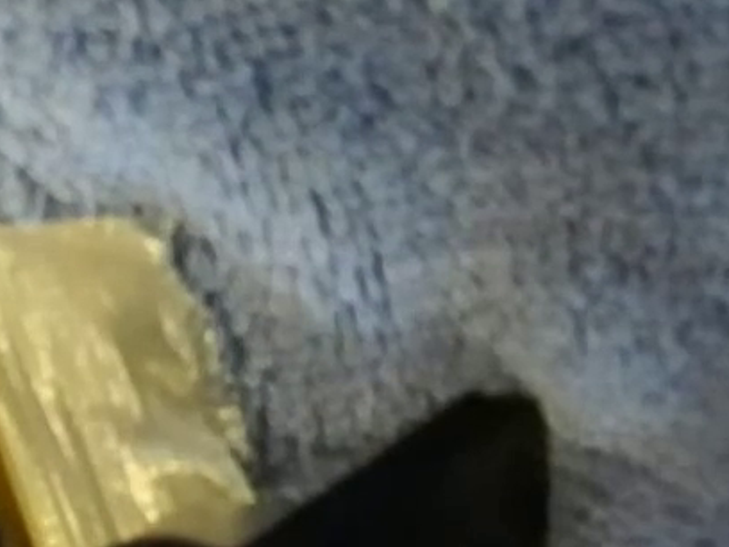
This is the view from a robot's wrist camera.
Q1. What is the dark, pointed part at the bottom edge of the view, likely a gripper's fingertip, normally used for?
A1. Gripping and picking things up

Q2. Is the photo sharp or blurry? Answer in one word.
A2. Blurry

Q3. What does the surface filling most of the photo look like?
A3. It is a blue-grey, textured surface that looks like fabric.

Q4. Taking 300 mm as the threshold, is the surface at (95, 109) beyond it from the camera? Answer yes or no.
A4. No.

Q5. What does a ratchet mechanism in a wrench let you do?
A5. It lets you keep turning a fastener one way by swinging the handle back and forth without lifting the wrench off.

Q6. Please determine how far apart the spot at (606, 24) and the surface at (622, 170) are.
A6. That's roughly 15 mm.

